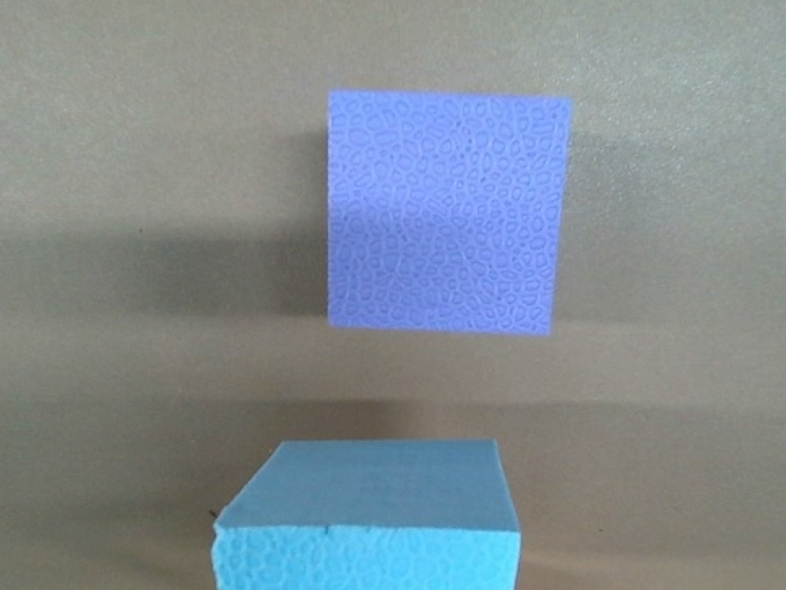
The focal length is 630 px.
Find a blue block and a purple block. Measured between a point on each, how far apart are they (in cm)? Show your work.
Blue block: at (372, 545), depth ≈ 11.9 cm
Purple block: at (449, 210), depth ≈ 15.1 cm
Difference in the image plane ≈ 7.4 cm
Depth difference = 15.1 - 11.9 = 3.2 cm
Straight-line distance = √(difference in the image plane² + depth difference²) = √(7.4² + 3.2²) = 8.1 cm
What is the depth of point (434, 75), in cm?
20.0
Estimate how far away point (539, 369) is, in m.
0.228
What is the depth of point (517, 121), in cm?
14.5
